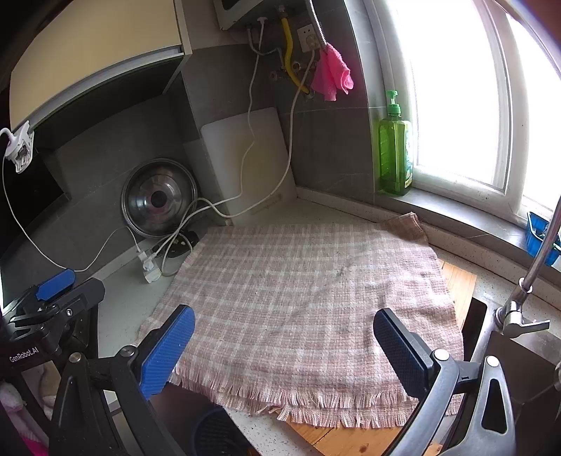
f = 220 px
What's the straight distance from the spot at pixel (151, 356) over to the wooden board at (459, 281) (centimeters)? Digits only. 50.7
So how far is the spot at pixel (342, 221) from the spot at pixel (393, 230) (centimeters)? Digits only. 15.8
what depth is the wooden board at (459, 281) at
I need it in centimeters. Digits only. 33.7
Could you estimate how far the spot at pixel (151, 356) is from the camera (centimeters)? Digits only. 6.6
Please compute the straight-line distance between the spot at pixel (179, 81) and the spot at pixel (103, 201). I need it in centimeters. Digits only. 49.2
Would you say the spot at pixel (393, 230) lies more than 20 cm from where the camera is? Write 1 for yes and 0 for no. 1
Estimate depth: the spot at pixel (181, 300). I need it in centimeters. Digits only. 47.0
